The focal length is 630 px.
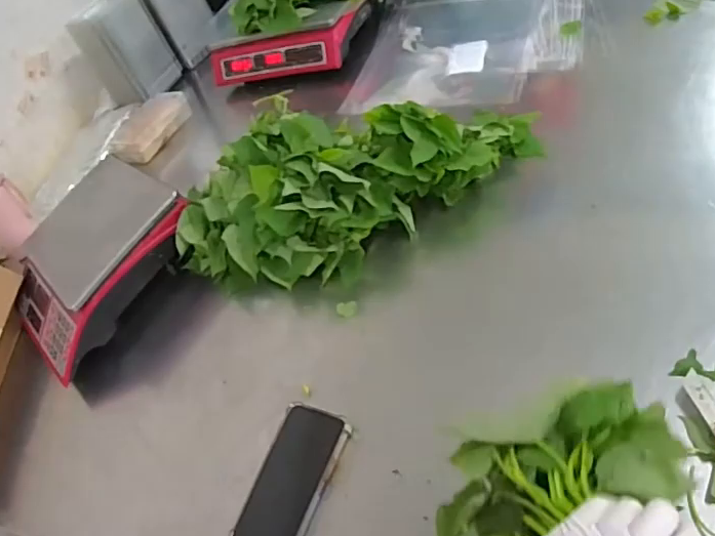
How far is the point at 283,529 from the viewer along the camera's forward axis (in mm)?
581

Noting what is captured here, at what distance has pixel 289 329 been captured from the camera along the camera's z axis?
2.524 ft

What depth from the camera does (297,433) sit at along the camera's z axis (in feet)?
2.097

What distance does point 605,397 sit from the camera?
0.365m

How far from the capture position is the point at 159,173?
1.227 m

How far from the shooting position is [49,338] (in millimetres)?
895

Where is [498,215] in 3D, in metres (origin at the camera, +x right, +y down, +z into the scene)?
(0.184, -0.070, 0.819)

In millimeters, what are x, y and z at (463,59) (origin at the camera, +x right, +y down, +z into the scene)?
(160, -353, 1014)

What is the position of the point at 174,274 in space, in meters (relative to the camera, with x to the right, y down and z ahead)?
(-0.272, 0.004, 0.904)

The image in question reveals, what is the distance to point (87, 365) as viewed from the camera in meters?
0.911

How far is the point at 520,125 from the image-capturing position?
0.812 m

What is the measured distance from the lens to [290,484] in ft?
1.984
